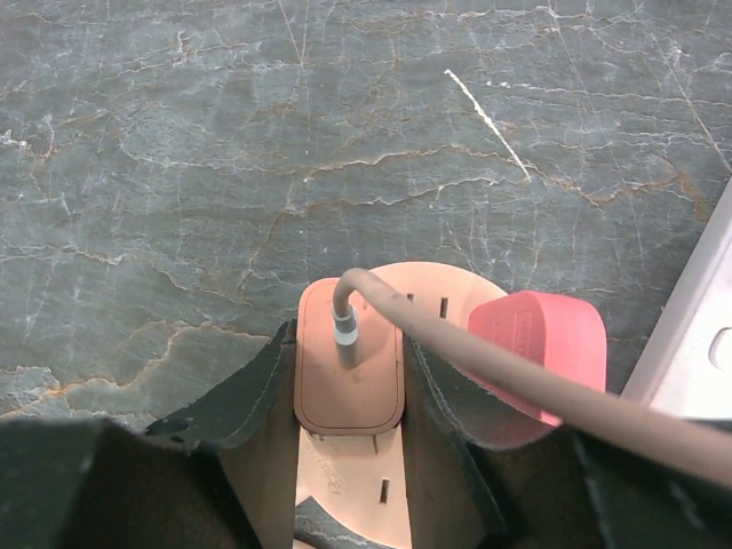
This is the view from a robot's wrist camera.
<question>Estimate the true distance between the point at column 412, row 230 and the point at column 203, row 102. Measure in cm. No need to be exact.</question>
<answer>13 cm</answer>
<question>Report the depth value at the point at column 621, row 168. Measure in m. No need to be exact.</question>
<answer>0.22 m</answer>
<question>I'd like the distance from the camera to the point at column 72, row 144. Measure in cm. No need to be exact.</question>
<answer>26 cm</answer>
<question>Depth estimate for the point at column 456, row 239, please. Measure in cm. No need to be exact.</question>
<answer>22 cm</answer>
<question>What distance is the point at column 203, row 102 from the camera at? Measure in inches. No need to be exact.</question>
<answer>10 in</answer>
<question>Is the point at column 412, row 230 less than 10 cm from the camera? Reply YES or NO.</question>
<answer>NO</answer>
